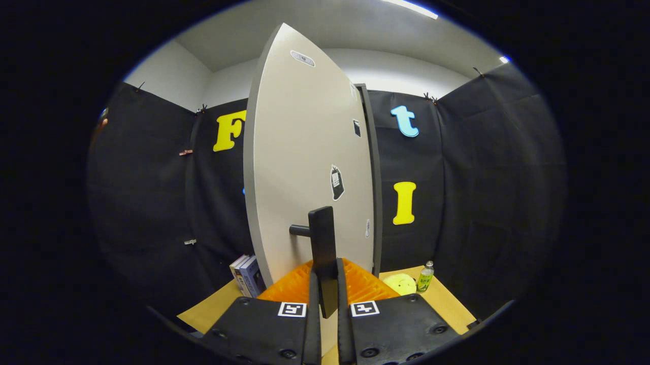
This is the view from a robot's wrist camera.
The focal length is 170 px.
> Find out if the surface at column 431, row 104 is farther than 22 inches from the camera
yes
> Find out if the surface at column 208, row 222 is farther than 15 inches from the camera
yes
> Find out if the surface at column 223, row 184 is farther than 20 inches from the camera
yes
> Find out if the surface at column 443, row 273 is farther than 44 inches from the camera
no
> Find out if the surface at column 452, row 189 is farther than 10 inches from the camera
yes
